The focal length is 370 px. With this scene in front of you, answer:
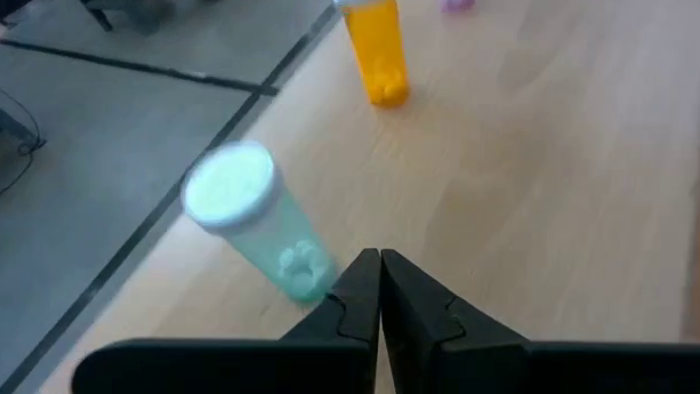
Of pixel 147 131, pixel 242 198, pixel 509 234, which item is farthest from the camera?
pixel 147 131

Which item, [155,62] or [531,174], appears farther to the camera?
[155,62]

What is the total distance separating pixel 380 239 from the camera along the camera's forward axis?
0.145 metres

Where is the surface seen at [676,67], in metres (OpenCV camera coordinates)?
(0.138, -0.055, 0.155)

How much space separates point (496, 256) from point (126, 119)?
97.83 inches

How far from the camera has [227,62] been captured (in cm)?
221.6

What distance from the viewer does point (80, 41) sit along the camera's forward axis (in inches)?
117.39

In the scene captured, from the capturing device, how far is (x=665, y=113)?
0.144 metres

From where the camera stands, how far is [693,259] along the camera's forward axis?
0.368ft

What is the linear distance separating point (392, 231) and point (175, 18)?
3224 millimetres

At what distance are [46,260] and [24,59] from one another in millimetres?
2334

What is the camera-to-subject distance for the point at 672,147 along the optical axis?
0.135m

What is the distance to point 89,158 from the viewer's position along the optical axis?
2034mm

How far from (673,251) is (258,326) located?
5.57 inches

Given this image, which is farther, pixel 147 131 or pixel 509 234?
pixel 147 131

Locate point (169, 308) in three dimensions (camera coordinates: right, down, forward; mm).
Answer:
(-75, 47, 153)

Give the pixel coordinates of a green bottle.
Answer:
(259,227)

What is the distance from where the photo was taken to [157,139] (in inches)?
76.97
